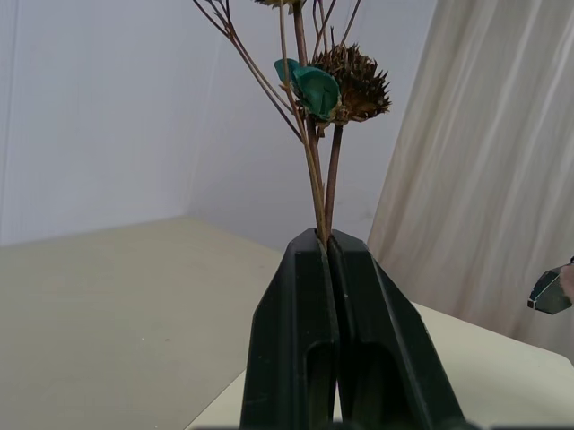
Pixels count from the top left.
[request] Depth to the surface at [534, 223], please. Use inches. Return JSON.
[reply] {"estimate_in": 39.4}
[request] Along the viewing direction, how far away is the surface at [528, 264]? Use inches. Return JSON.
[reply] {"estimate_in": 40.0}
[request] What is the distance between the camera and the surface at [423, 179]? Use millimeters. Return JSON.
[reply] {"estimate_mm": 1115}
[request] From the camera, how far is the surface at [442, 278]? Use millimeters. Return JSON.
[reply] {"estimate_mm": 1121}
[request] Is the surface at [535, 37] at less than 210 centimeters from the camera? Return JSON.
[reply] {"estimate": true}
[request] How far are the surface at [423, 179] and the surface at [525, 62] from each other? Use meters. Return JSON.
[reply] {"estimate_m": 0.417}
